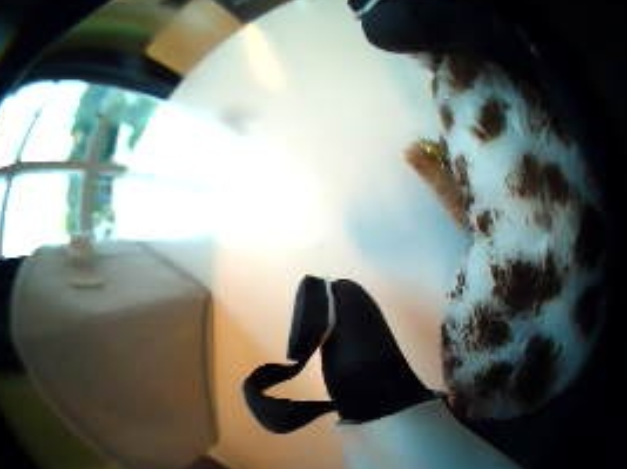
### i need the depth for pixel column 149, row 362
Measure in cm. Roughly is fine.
8

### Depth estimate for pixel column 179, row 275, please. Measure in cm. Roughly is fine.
15

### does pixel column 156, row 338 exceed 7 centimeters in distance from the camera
Yes.

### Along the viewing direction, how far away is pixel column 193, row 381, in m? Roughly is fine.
0.12

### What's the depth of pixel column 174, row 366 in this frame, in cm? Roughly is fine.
10

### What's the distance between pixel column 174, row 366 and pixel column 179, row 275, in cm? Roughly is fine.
9

